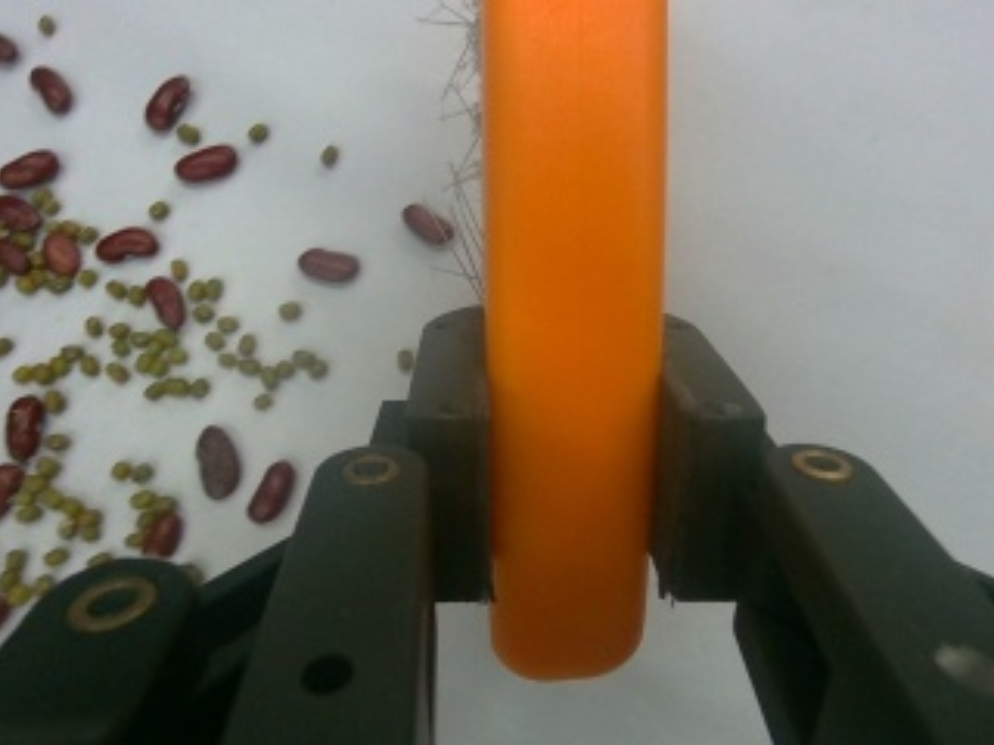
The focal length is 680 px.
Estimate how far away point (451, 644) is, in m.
0.153
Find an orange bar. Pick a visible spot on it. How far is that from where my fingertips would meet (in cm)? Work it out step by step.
Where the fingertips would meet: pixel (558, 411), depth ≈ 11.2 cm
Orange bar: pixel (573, 51), depth ≈ 6.9 cm
Forward = object depth − fingertip depth = 6.9 − 11.2 = -4.3 cm
Right of the fingertips ≈ -0.2 cm
Down from the fingertips ≈ -4.0 cm
Total distance = √(forward² + right² + down²) = √((-4.3)² + (-0.2)² + (-4.0)²) = 5.9 cm
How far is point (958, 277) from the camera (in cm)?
17.9
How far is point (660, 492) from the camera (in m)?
0.080
